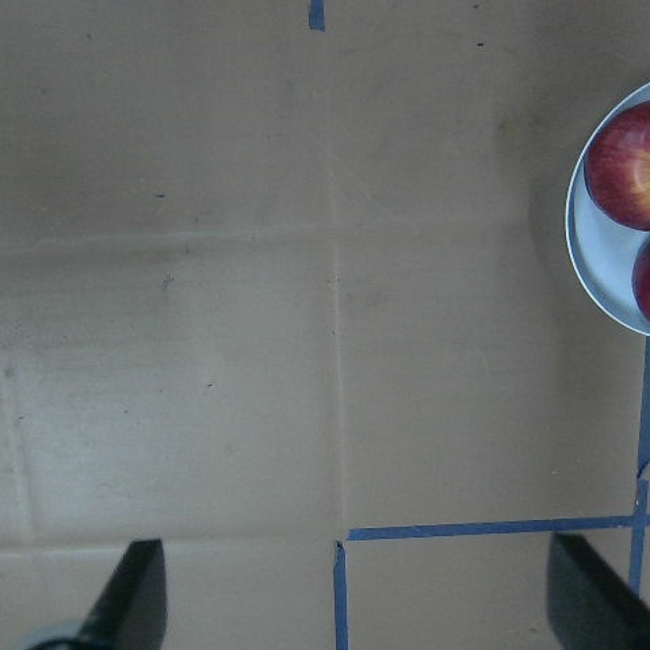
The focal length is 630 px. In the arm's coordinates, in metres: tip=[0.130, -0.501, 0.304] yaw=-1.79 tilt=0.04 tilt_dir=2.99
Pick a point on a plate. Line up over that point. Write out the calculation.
Plate: at (603, 247)
Going straight down, the gripper lands at: (324, 345)
Error right in the picture ≈ 0.193 m
Error up in the picture ≈ 0.068 m
Picture right, in the arm's axes = (cos(yaw), sin(yaw)) = (cos(-1.79), sin(-1.79)) = (-0.217, -0.976)
Picture up, in the arm's axes = (-sin(yaw), cos(yaw)) = (0.976, -0.217)
Move = error right × picture right + error up × picture up = 0.193 × (-0.217, -0.976) + 0.068 × (0.976, -0.217) = (0.024, -0.203) m
New position = tip + move = (0.130, -0.501) + (0.024, -0.203) = (0.154, -0.704) m
Length of the move = √(0.024² + (-0.203)²) = 0.204 m
Lined up before moving (within 0.02 m)? 0.204 ≥ 0.02, so no
